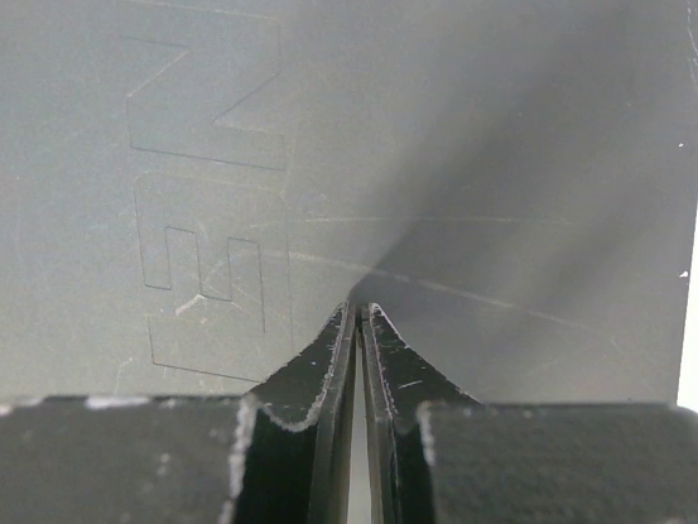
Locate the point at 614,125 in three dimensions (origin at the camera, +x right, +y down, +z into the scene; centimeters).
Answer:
(7.5, -3.8, 13.6)

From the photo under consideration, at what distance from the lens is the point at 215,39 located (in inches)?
5.62

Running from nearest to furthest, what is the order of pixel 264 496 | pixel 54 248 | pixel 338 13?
pixel 264 496 < pixel 338 13 < pixel 54 248

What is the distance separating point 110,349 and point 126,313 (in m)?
0.01

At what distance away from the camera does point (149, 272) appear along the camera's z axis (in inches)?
6.21

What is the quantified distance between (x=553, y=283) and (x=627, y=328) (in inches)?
1.07

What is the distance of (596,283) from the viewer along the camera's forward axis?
14.5 cm

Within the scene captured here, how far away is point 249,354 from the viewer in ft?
0.52

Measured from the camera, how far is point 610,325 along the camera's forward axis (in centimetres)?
14.7

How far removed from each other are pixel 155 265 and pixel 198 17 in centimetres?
7.6

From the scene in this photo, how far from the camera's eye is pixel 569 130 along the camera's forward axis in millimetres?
137

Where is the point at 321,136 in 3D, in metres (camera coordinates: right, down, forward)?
(-0.008, -0.037, 0.145)

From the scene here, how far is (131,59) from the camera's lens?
14.6cm

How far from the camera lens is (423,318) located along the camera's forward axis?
15.0cm

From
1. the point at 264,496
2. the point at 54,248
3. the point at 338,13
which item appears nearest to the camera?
the point at 264,496

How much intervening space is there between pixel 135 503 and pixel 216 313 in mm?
131

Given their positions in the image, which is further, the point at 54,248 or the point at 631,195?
the point at 54,248

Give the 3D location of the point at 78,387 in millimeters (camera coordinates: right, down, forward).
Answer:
(-91, 42, 167)

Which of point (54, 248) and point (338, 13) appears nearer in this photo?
point (338, 13)

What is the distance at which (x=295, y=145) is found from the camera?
0.15 meters

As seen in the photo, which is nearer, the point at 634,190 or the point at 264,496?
the point at 264,496

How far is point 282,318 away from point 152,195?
5.5 cm
